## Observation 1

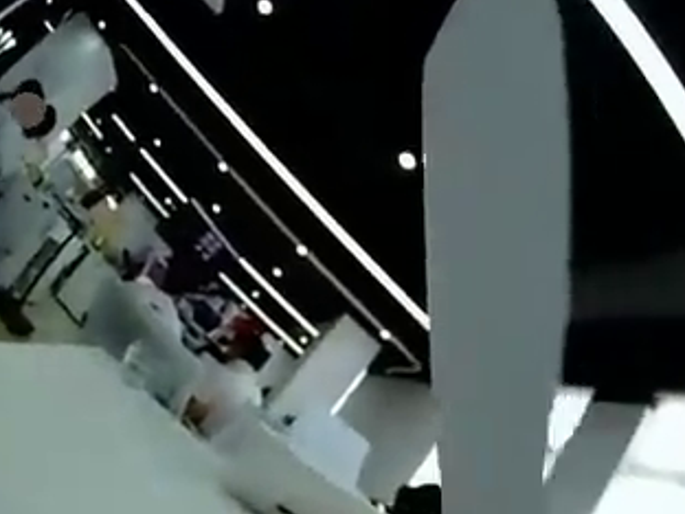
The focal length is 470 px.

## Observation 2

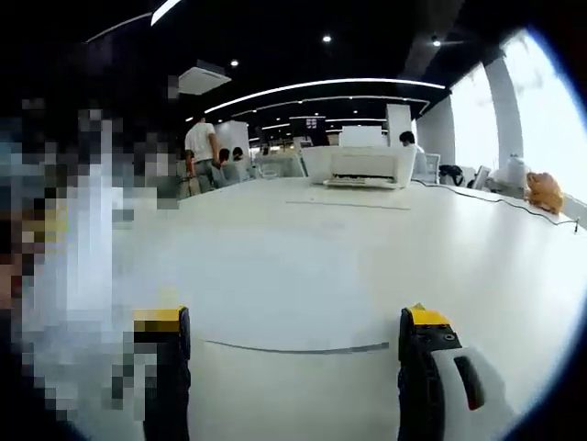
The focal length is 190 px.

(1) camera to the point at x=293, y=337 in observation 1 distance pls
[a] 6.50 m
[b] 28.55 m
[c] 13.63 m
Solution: [a]
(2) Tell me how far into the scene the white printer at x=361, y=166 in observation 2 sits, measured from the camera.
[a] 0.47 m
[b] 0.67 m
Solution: [b]
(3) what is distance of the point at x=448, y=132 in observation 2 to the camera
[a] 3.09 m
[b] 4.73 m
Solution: [a]
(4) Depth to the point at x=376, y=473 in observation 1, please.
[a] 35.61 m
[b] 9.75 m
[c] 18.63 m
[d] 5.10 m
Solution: [d]
